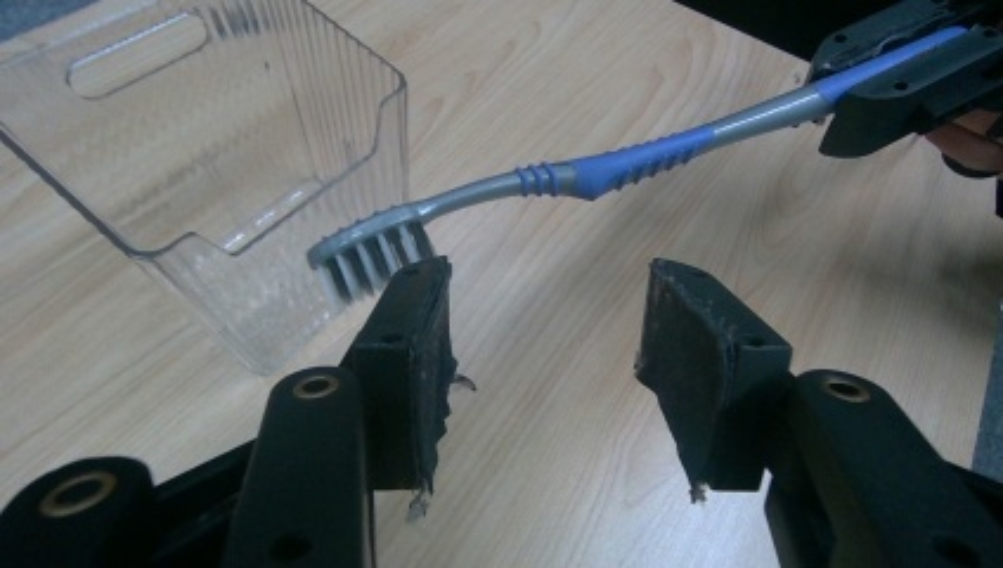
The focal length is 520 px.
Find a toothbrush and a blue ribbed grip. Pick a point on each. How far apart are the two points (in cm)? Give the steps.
Toothbrush: pixel (374, 247), depth ≈ 12.5 cm
Blue ribbed grip: pixel (606, 171), depth ≈ 12.9 cm
Gap across the image ≈ 6.0 cm
Depth gap = 12.9 - 12.5 = 0.4 cm
Total distance = √(gap across the image² + depth gap²) = √(6.0² + 0.4²) = 6.0 cm
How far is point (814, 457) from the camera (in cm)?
6.0
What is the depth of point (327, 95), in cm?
23.1
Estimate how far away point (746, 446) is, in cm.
7.4
